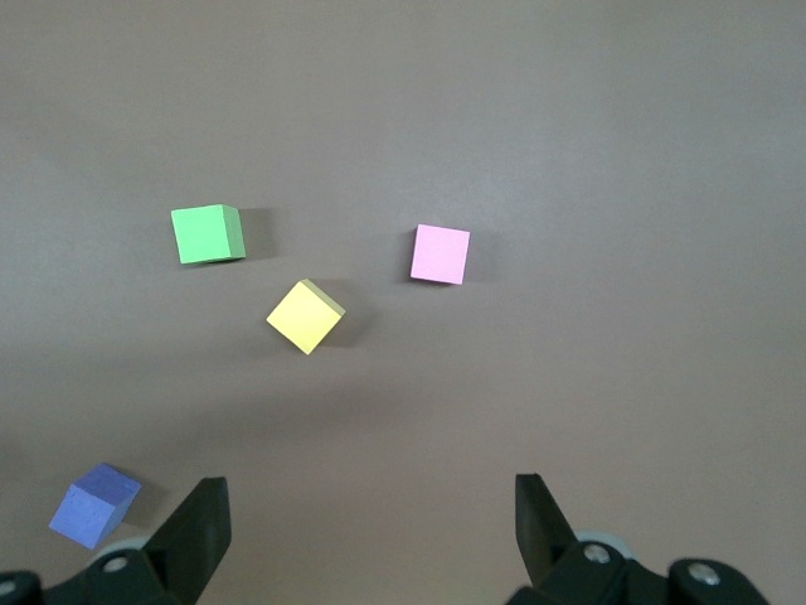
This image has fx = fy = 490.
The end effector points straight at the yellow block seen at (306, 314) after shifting 9.9 centimetres to the left and 0.3 centimetres up.
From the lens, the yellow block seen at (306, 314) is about 55.5 centimetres away.
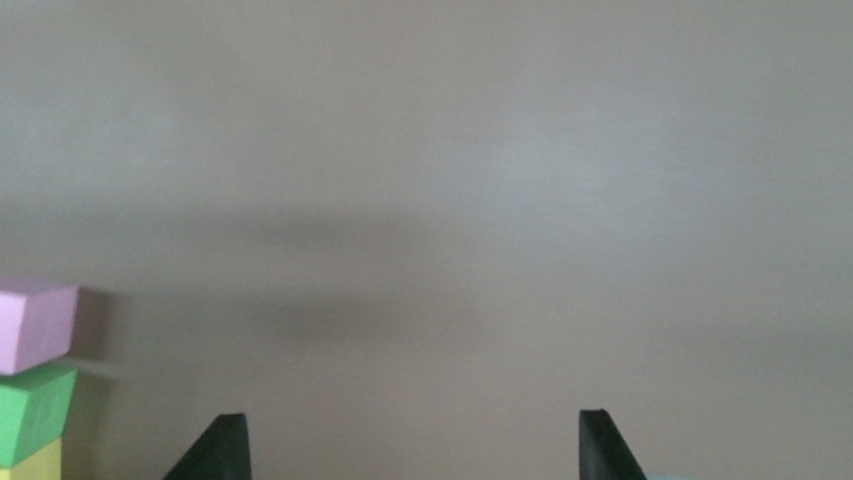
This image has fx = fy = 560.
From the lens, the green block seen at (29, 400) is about 43.5 centimetres away.
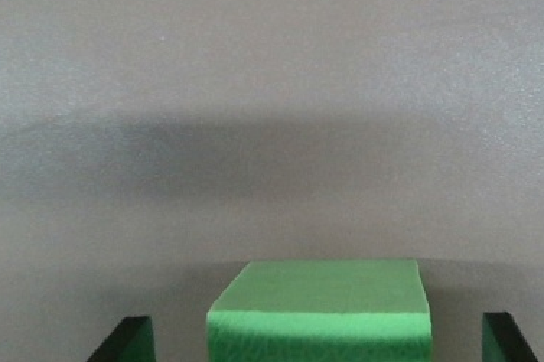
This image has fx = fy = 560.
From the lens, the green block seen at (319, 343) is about 14.2 centimetres away.
